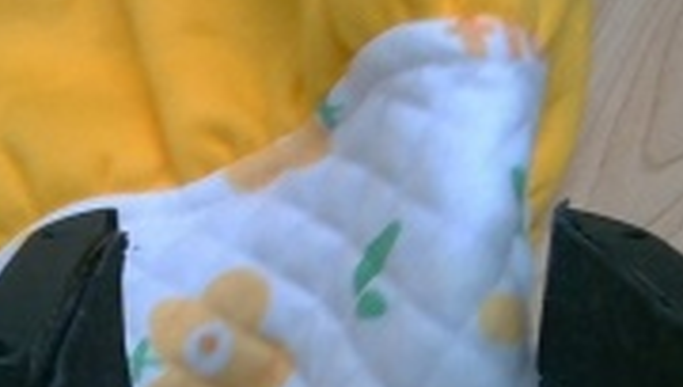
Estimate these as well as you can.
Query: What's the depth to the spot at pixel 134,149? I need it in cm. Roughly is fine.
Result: 19 cm
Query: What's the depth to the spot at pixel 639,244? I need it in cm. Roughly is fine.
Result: 10 cm
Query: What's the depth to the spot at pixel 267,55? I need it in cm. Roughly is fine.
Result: 19 cm
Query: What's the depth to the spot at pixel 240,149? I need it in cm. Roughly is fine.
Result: 18 cm
